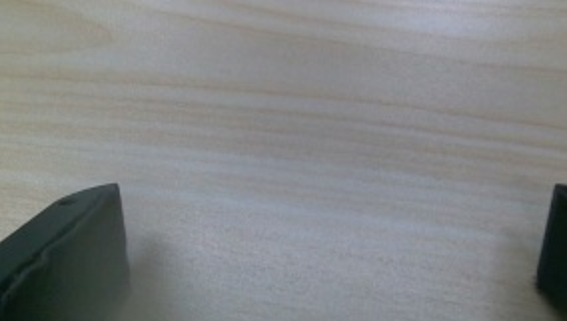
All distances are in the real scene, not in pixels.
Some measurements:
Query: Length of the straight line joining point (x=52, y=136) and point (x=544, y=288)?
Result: About 12.8 cm
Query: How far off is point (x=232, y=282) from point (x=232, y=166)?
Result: About 3.0 cm
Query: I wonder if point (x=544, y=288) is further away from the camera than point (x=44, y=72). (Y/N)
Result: N
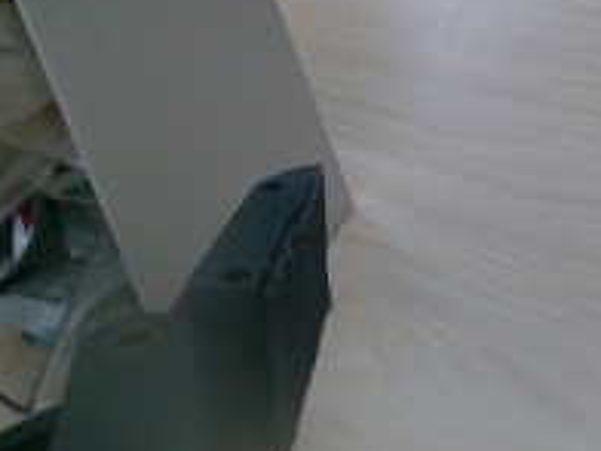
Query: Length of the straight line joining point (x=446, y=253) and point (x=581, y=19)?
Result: About 18.4 cm
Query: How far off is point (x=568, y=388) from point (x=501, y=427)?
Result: About 3.1 cm
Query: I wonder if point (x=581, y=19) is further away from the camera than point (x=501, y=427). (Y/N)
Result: Y
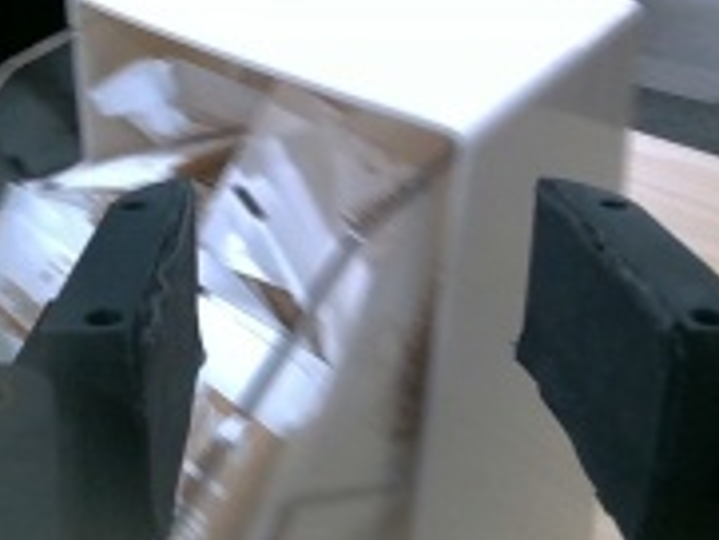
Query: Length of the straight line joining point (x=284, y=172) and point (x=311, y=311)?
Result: About 5.0 cm
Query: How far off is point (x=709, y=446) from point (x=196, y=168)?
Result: About 16.9 cm
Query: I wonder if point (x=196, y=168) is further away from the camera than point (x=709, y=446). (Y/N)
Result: Y
